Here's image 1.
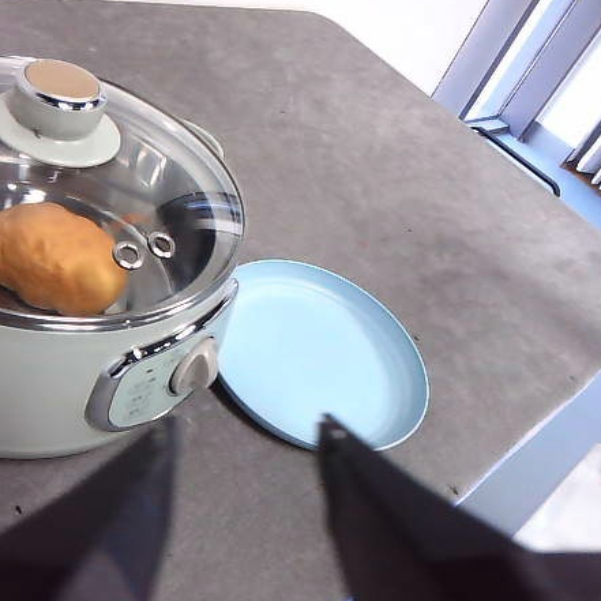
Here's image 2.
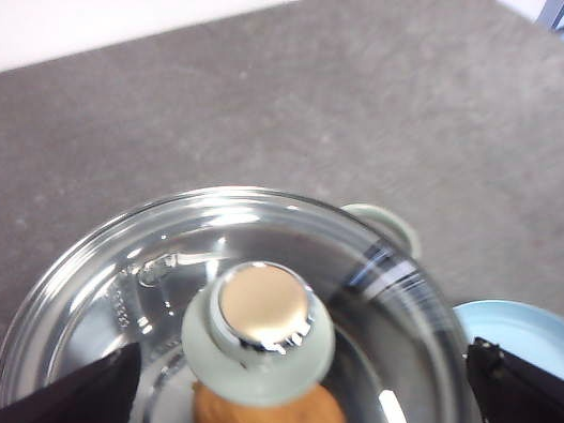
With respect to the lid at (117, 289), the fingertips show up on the right side of the frame.
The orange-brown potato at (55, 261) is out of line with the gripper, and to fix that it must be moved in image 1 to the right.
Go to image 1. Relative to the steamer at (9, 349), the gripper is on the right.
